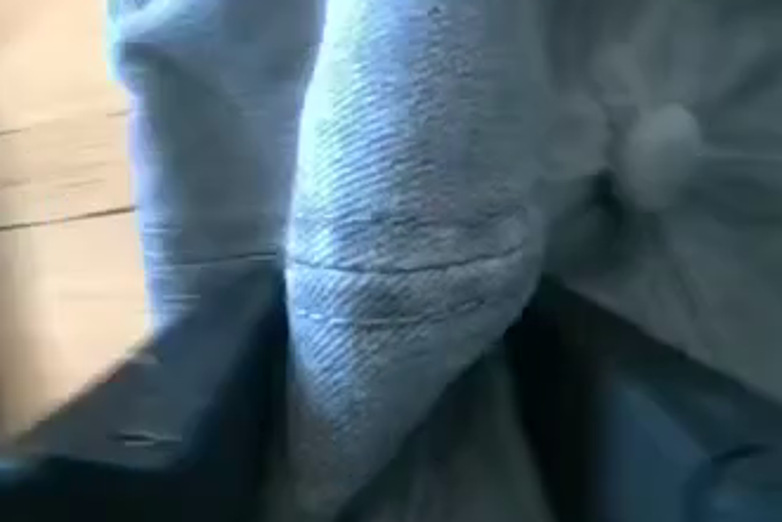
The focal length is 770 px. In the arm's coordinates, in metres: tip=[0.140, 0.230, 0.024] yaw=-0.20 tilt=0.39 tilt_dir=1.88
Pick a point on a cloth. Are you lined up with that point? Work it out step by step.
Cloth: at (393, 379)
Spot straight below the gripper: (409, 306)
Offset right in the image ≈ 0.002 m
Offset up in the image ≈ -0.003 m
Image right, in the arm's axes = (cos(yaw), sin(yaw)) = (cos(-0.20), sin(-0.20)) = (0.980, -0.199)
Image up, in the arm's axes = (-sin(yaw), cos(yaw)) = (0.199, 0.980)
Move = offset right × image right + offset up × image up = 0.002 × (0.980, -0.199) + (-0.003) × (0.199, 0.980) = (0.001, -0.003) m
Target = tip + move = (0.140, 0.230) + (0.001, -0.003) = (0.141, 0.227) m
Length of the move = √(0.001² + (-0.003)²) = 0.003 m
Lined up (within 0.02 m)? 0.003 < 0.02, so yes
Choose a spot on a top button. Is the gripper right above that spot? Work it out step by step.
Top button: at (653, 152)
Spot straight below the gripper: (409, 306)
Offset right in the image ≈ 0.035 m
Offset up in the image ≈ 0.021 m
Image right, in the arm's axes = (cos(yaw), sin(yaw)) = (cos(-0.20), sin(-0.20)) = (0.980, -0.199)
Image up, in the arm's axes = (-sin(yaw), cos(yaw)) = (0.199, 0.980)
Move = offset right × image right + offset up × image up = 0.035 × (0.980, -0.199) + 0.021 × (0.199, 0.980) = (0.038, 0.014) m
Target = tip + move = (0.140, 0.230) + (0.038, 0.014) = (0.178, 0.244) m
Length of the move = √(0.038² + 0.014²) = 0.040 m
Lined up (within 0.02 m)? 0.040 ≥ 0.02, so no
